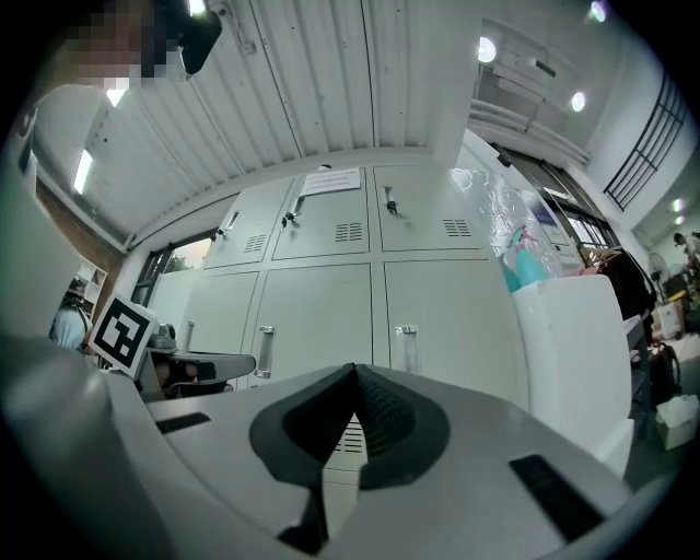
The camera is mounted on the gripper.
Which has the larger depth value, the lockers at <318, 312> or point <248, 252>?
I think point <248, 252>.

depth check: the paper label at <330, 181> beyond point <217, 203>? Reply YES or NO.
NO.

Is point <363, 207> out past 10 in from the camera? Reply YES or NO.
YES.

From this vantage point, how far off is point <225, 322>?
About 36.0 cm from the camera.

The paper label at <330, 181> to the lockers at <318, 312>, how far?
That's roughly 48.8 cm.

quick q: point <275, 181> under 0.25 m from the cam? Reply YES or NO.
NO.

